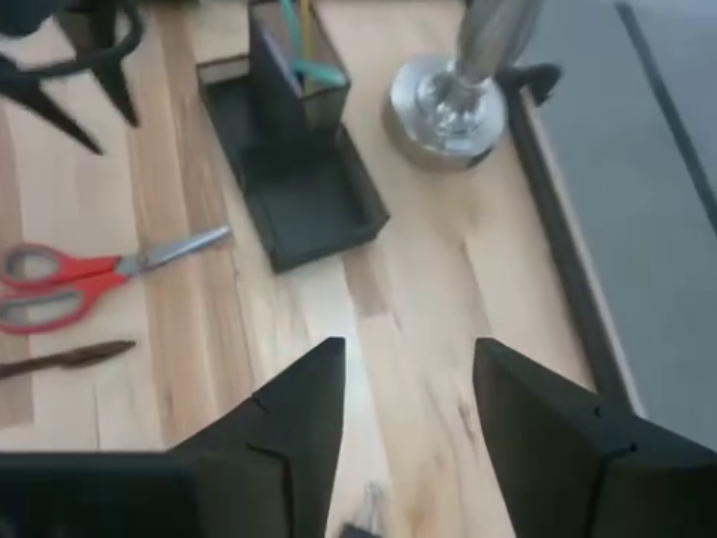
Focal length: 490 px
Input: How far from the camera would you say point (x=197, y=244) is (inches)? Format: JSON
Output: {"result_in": 17.0}
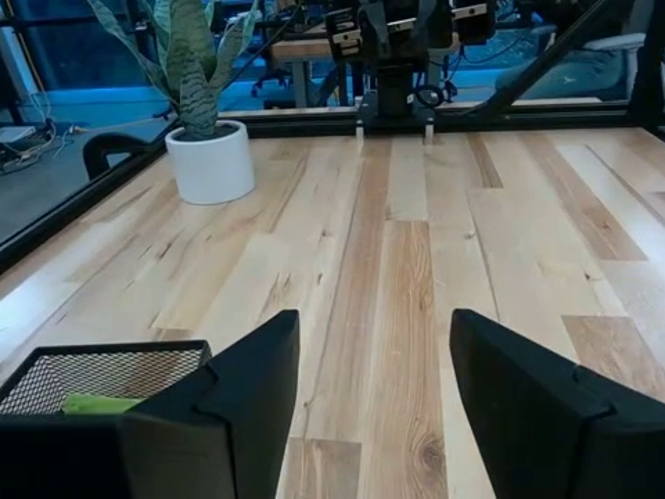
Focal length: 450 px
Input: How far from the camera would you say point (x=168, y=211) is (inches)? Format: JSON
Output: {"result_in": 20.7}
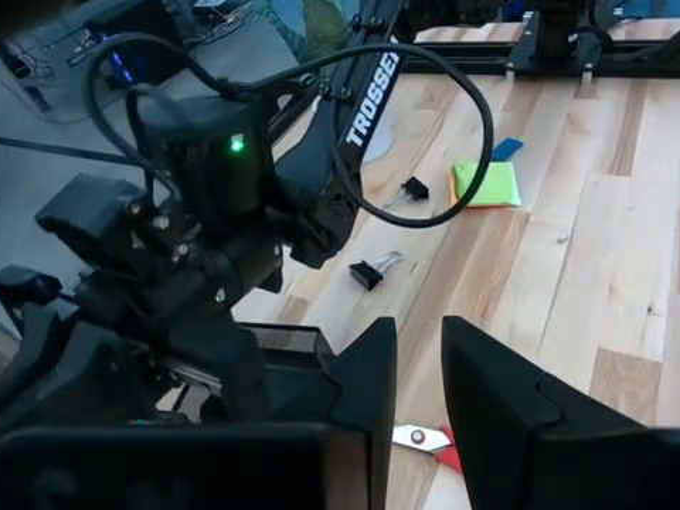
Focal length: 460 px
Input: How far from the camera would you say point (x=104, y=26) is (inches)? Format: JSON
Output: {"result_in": 122.0}
